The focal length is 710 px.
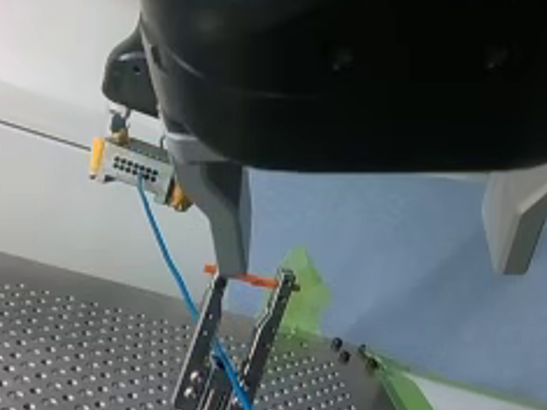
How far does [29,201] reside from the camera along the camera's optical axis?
109.0 cm

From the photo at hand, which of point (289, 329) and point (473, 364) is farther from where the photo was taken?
point (473, 364)

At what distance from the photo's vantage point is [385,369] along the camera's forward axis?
0.689 meters

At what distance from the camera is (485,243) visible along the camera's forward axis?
1.070 meters

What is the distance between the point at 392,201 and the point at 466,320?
253 millimetres

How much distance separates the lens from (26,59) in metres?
1.294

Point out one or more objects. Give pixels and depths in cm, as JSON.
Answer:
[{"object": "forked metal post clip", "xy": [264, 341], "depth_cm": 27.3}]

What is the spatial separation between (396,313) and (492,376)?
0.471 ft

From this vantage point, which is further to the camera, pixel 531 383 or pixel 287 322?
pixel 531 383

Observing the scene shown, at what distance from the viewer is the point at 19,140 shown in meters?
1.070

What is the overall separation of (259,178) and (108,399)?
66.2cm

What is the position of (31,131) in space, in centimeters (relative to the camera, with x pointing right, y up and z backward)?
(-35.6, 10.7, -107.5)

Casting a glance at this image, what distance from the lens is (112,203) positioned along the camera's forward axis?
1.104 metres

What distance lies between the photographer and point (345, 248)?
100.9cm

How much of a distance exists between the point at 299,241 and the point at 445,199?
29.0 centimetres

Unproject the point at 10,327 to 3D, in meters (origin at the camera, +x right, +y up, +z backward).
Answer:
(-0.189, -0.088, -0.519)

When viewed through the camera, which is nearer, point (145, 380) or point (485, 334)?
point (145, 380)

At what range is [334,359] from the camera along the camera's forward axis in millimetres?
668
